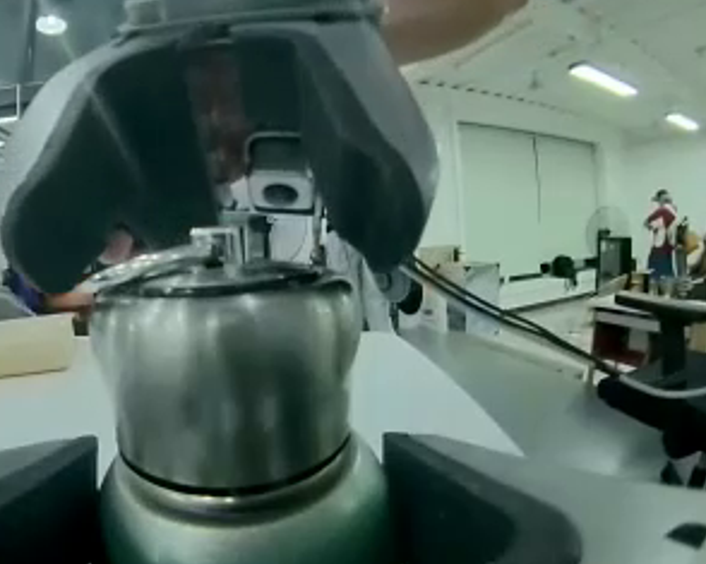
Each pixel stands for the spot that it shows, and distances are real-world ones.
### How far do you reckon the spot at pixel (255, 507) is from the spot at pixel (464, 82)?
5.36 m.

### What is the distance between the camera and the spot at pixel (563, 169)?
5.33 m.

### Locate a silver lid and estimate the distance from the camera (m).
(231, 368), 0.06 m

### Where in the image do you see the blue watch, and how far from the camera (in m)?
Not in view.

